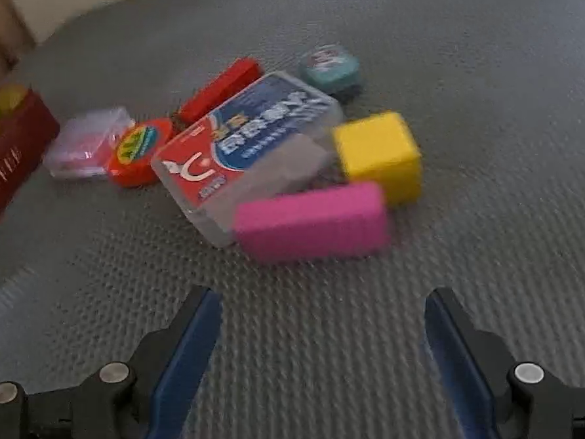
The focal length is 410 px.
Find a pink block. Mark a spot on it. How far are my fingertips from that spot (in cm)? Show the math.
Where the fingertips would meet: pixel (330, 291), depth ≈ 12.9 cm
Pink block: pixel (333, 221), depth ≈ 15.1 cm
Ahead = object depth − fingertip depth = 15.1 − 12.9 = 2.2 cm
Right of the fingertips ≈ 0.1 cm
Down from the fingertips ≈ -2.1 cm
Distance = √(ahead² + right² + down²) = √(2.2² + 0.1² + (-2.1)²) = 3.0 cm
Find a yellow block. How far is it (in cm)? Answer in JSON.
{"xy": [377, 149], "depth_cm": 16.7}
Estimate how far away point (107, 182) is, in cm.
23.6
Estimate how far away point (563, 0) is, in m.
0.25
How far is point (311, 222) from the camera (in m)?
0.15
